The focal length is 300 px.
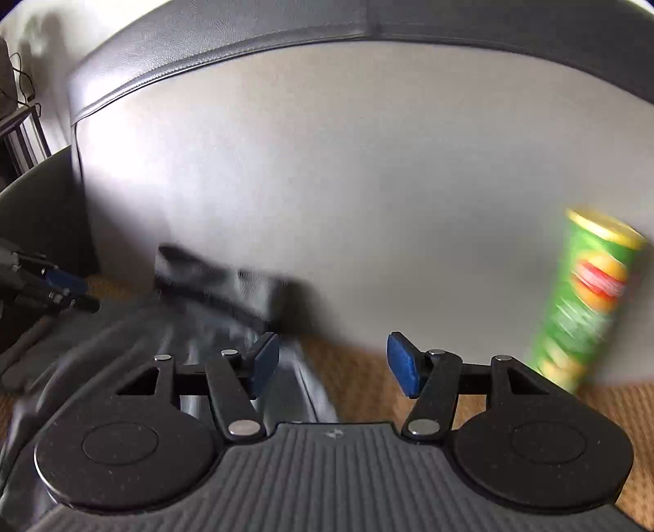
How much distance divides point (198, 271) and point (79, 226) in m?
0.354

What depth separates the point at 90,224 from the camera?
1.428ft

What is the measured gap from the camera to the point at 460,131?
0.635 feet

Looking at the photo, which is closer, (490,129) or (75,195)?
(490,129)

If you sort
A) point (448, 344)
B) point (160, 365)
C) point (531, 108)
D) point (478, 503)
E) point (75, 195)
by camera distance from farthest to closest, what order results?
point (75, 195) > point (448, 344) > point (531, 108) > point (160, 365) > point (478, 503)

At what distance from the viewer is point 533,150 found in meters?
0.178

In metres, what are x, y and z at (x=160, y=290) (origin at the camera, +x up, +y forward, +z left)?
(-0.034, 0.383, 0.235)

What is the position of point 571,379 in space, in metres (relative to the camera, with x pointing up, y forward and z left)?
(-0.100, 0.190, -0.215)

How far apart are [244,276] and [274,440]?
0.931 feet

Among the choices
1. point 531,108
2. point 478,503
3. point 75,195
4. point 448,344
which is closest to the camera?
point 478,503

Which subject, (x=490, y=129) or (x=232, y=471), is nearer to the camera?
(x=232, y=471)

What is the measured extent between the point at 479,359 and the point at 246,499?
0.303 meters

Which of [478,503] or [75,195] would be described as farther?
[75,195]

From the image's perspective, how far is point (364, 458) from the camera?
0.158 ft

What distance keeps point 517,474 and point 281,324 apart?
0.315 m

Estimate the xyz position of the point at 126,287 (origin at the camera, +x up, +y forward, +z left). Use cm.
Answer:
(-3.8, 45.2, 35.3)

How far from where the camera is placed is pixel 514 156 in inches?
7.33

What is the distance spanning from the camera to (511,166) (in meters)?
0.191

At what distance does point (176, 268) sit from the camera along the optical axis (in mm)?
358

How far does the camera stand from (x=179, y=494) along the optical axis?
3.5 cm

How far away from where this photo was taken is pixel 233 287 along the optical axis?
0.333 m

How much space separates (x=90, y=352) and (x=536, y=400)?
0.415 meters

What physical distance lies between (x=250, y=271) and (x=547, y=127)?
12.25 inches
